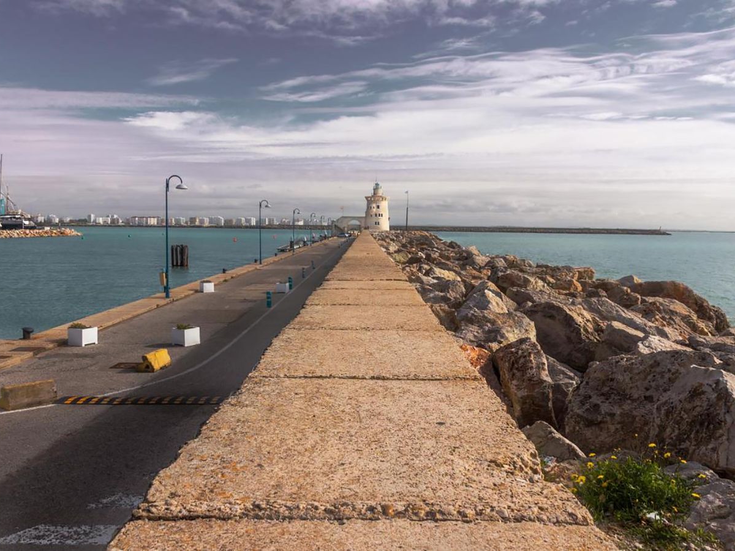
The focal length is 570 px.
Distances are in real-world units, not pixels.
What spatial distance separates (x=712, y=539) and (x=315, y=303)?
28.1 ft

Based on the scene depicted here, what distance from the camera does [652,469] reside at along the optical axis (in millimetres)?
5151

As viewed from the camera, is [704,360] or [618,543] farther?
[704,360]

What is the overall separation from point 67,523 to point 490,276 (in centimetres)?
2619

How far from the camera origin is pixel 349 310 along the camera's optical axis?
1117cm

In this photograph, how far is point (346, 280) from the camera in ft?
54.9

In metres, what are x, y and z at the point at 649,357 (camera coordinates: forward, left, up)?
(8.38, -4.19, -1.22)

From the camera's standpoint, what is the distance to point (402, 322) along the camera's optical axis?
9904 millimetres

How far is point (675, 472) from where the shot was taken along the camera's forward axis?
18.0ft

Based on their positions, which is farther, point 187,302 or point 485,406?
point 187,302

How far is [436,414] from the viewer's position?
5357 millimetres

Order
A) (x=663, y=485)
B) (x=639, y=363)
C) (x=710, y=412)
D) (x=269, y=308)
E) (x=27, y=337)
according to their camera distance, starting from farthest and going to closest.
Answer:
1. (x=269, y=308)
2. (x=27, y=337)
3. (x=639, y=363)
4. (x=710, y=412)
5. (x=663, y=485)

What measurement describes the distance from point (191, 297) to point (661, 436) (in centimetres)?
2517

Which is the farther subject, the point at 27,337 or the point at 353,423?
the point at 27,337

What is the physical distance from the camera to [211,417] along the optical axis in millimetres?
5266

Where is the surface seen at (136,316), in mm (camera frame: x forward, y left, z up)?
(22545, 9184, -1630)

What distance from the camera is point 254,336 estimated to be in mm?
18730

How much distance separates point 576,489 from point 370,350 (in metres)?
3.51

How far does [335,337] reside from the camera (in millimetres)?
8665

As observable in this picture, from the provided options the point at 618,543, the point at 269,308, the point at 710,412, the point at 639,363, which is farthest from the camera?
the point at 269,308

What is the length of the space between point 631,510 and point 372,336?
4763mm

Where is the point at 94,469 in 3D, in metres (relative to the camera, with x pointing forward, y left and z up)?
(8.13, 3.92, -2.79)

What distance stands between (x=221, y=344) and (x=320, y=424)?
13126 millimetres
